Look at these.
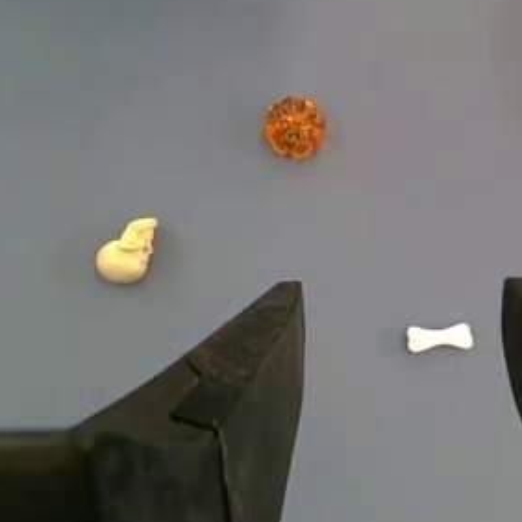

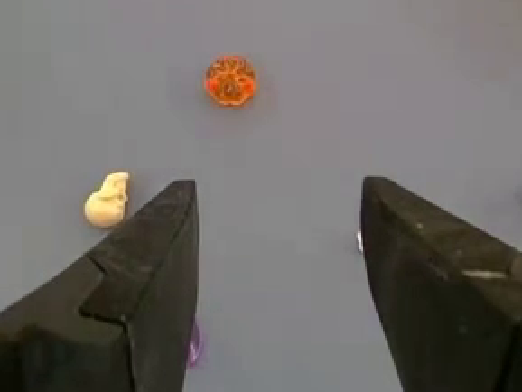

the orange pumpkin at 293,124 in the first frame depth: 228 millimetres
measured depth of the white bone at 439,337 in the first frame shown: 222 millimetres
